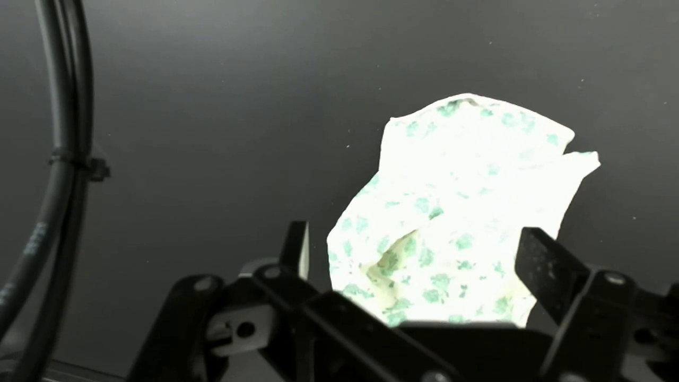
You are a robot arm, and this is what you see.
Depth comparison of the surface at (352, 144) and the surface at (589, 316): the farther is the surface at (352, 144).
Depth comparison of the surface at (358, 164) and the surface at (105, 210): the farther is the surface at (105, 210).
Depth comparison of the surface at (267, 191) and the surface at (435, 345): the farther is the surface at (267, 191).
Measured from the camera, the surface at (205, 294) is 103 mm away.
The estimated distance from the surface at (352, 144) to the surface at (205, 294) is 234 mm.
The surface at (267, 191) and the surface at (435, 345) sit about 277 mm from each other.
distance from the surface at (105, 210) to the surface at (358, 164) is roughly 266 mm
